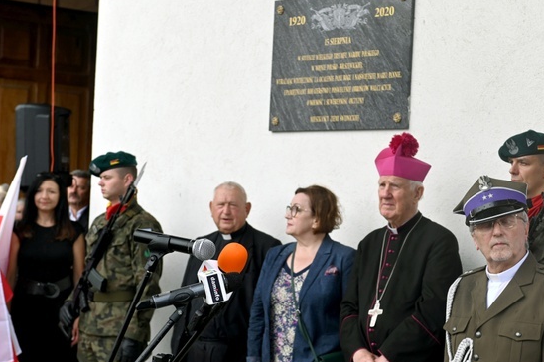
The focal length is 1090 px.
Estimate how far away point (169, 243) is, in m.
3.877
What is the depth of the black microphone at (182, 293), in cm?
363.3
